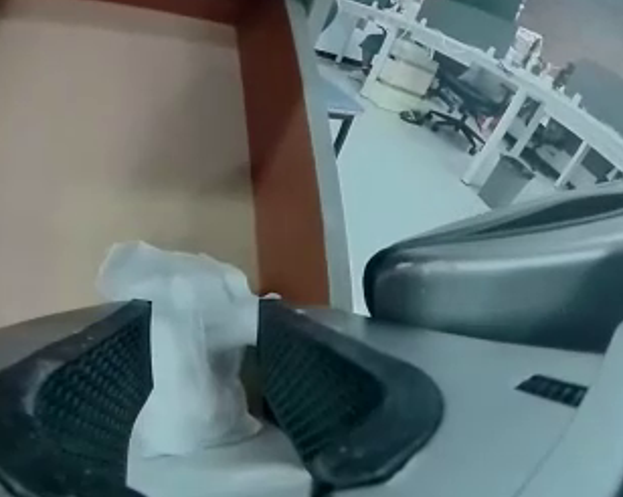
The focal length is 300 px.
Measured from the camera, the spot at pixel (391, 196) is 160.4cm away.
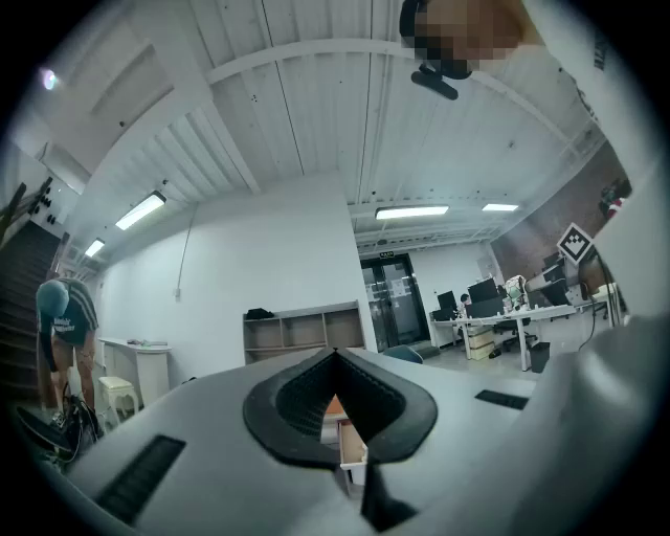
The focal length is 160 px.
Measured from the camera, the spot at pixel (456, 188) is 207.1cm away.
